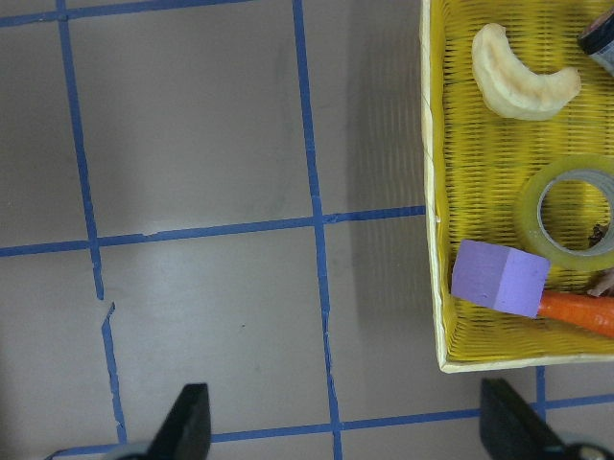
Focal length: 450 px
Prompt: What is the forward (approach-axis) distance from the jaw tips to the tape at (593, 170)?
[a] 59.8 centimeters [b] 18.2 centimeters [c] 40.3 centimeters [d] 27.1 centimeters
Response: [d]

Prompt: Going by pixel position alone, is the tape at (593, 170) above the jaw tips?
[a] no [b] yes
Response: [b]

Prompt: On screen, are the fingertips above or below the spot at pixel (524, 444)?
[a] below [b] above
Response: [b]

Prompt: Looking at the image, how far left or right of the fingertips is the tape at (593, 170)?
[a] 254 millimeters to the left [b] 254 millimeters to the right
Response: [b]

